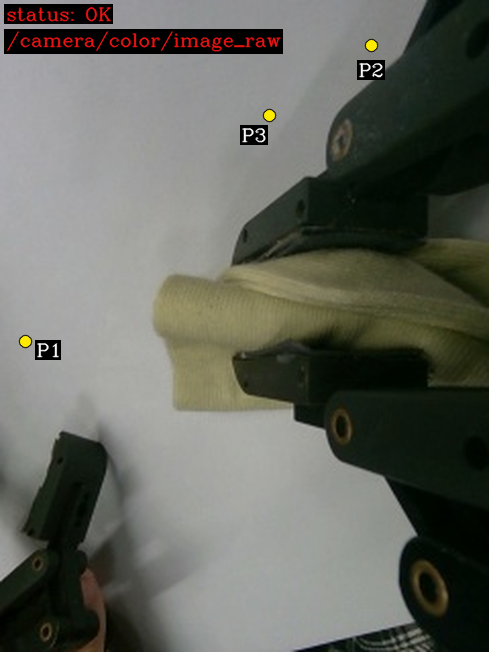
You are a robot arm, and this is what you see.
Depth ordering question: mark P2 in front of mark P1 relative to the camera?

Yes

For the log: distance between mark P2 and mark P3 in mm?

27 millimeters

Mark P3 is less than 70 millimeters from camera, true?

No

